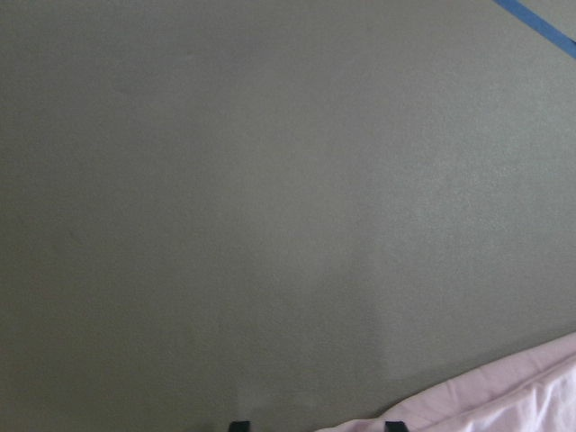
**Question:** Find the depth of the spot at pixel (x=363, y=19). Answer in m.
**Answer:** 0.213 metres from the camera.

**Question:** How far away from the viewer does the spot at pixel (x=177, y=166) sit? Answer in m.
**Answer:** Somewhere near 0.182 metres.

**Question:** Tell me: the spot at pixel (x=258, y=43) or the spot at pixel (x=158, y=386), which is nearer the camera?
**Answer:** I'd say the spot at pixel (x=158, y=386).

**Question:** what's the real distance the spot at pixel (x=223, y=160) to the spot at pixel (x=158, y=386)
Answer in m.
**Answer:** 0.097 metres

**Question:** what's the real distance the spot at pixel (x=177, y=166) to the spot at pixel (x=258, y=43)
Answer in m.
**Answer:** I'd say 0.072 metres.

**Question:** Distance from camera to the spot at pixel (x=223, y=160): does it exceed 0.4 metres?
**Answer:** nope

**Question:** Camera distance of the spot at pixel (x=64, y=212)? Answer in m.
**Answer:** It's 0.170 metres away.

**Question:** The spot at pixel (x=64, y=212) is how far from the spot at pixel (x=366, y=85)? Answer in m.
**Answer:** Close to 0.148 metres.

